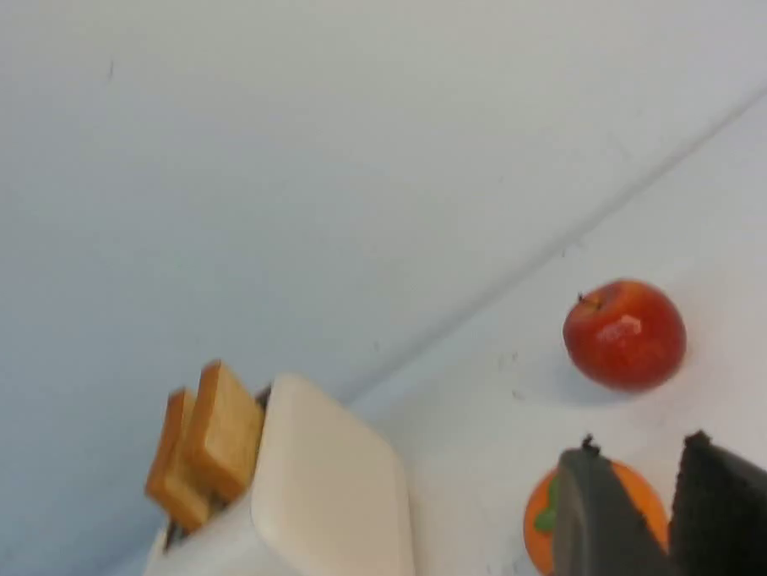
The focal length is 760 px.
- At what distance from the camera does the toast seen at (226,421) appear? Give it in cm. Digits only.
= 54.3
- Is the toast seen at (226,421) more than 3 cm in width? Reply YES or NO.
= YES
